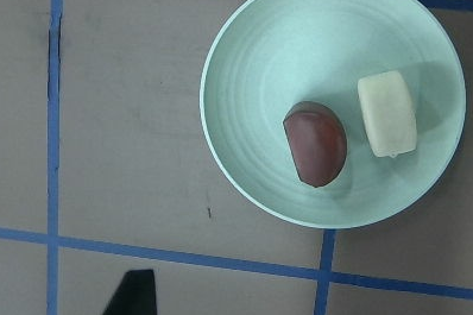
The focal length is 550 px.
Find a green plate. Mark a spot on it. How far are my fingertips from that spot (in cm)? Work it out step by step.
Where the fingertips would meet: pixel (320, 281), depth ≈ 16.0 cm
Green plate: pixel (317, 31), depth ≈ 42.9 cm
Forward = object depth − fingertip depth = 42.9 − 16.0 = 26.9 cm
Right of the fingertips ≈ 1.8 cm
Down from the fingertips ≈ -9.7 cm
Total distance = √(forward² + right² + down²) = √(26.9² + 1.8² + (-9.7)²) = 28.7 cm
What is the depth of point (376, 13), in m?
0.421
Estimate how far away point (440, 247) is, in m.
0.456
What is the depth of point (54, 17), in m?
0.449
